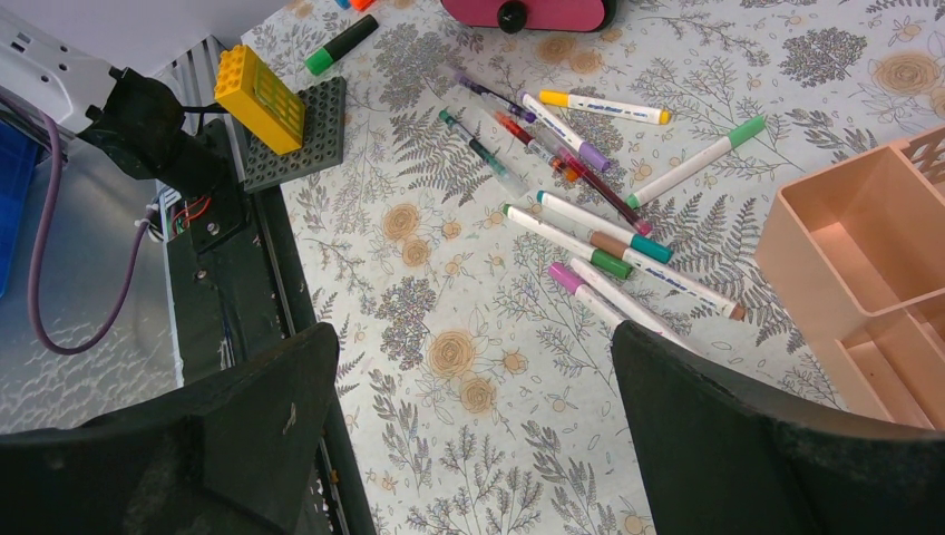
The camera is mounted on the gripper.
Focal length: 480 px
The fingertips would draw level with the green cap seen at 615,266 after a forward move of 16 centimeters.
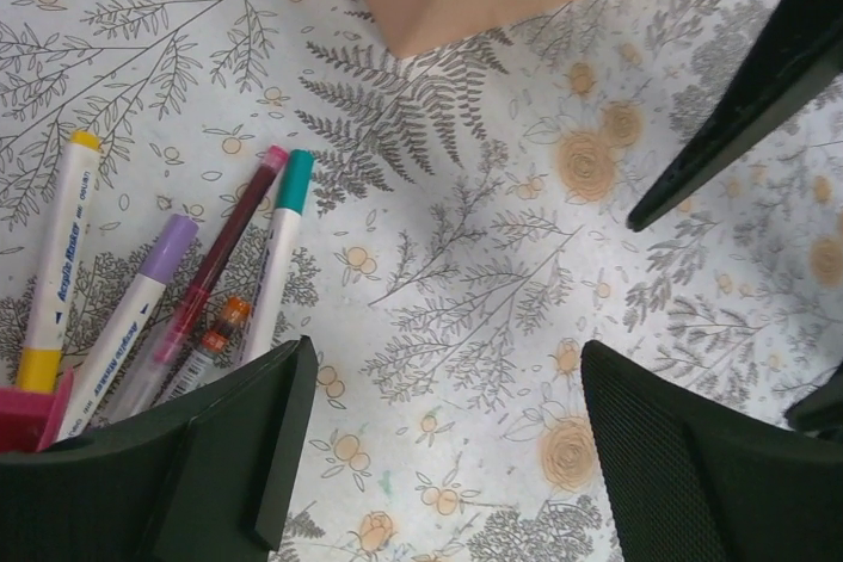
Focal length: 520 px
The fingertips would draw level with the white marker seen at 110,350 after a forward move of 3 centimeters.
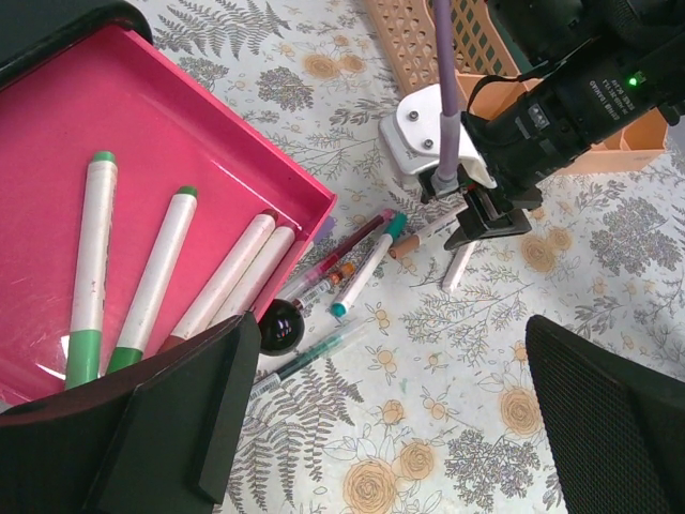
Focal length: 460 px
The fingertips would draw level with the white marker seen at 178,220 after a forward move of 9 centimeters.
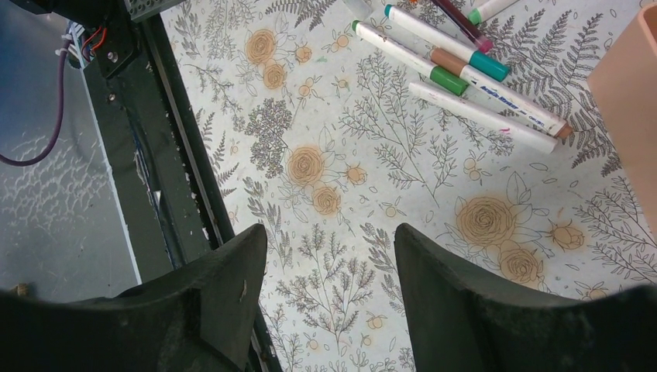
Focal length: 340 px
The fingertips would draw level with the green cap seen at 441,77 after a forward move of 17 centimeters.
